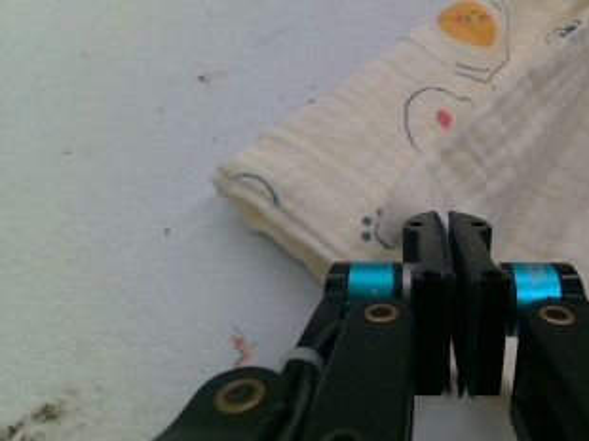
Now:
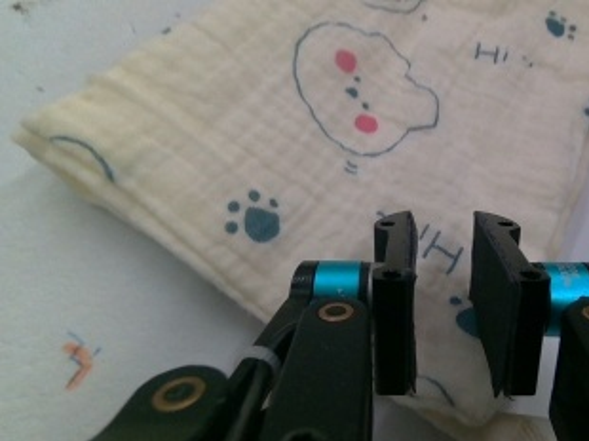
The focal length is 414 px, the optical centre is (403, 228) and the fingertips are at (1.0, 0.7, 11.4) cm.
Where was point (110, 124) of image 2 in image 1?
[276, 163]
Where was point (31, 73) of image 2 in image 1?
[209, 127]
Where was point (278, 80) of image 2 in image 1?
[394, 130]
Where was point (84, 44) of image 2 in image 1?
[246, 106]
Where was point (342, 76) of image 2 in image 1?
[441, 130]
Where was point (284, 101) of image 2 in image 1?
[399, 146]
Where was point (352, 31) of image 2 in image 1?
[447, 95]
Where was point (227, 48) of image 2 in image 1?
[355, 107]
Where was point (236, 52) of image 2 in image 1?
[362, 110]
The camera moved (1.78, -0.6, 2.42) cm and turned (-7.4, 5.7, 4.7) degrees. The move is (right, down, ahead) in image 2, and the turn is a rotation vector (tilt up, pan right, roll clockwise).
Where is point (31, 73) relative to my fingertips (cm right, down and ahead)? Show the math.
Same point in image 1: (209, 127)
Lens distortion: small
Without the rotation = (209, 127) rotated by (7.4, -5.7, -4.7) degrees = (136, 81)
Disparity in x = 136 − 31 = 105 px
Pixels from centre = 136 − 403 = -267 px
Depth = (focal length × move right − pixels from centre × move ahead) ÷ disparity = (414 × 1.78 − (-267) × 2.42) ÷ 105 = (736.92 − (-646.14)) ÷ 105 = 1383.06 ÷ 105 = 13.2 cm
Right of the camera ≈ -12.0 cm
Down from the camera ≈ -5.0 cm
From the fingertips = (right, down, depth) − fingertips = (-12.0, -5.0, 13.2) − (1.0, 0.7, 11.4) = (-13.0, -5.7, 1.8) cm
Between the fingers? no
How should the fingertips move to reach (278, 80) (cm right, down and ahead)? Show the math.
Same point in image 1: (394, 130)
Lens distortion: small
Without the rotation = (394, 130) rotated by (7.4, -5.7, -4.7) degrees = (341, 73)
Disparity in x = 341 − 278 = 63 px
Pixels from centre = 341 − 403 = -62 px
Depth = (focal length × move right − pixels from centre × move ahead) ÷ disparity = (414 × 1.78 − (-62) × 2.42) ÷ 63 = (736.92 − (-150.04)) ÷ 63 = 886.96 ÷ 63 = 14.1 cm
Right of the camera = (x − centre x) × depth ÷ focal length = (278 − 403) × 14.1 ÷ 414 = -4.3 cm
Down from the camera = (y − centre y) × depth ÷ focal length = (80 − 228) × 14.1 ÷ 414 = -5.0 cm
From the fingertips = (right, down, depth) − fingertips = (-4.3, -5.0, 14.1) − (1.0, 0.7, 11.4) = (-5.3, -5.7, 2.7) cm
Between the fingers? no
